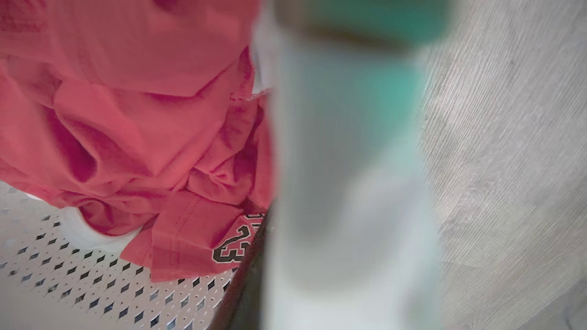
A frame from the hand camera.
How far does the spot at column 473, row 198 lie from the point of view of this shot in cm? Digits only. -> 28.0
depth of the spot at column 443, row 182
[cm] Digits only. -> 27.2
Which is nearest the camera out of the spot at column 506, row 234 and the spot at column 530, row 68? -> spot at column 530, row 68
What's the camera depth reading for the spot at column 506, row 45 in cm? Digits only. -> 19.1
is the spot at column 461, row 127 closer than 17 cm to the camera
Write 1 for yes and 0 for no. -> 0
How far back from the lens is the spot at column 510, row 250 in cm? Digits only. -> 31.2
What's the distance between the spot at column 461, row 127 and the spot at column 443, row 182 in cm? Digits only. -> 7.2
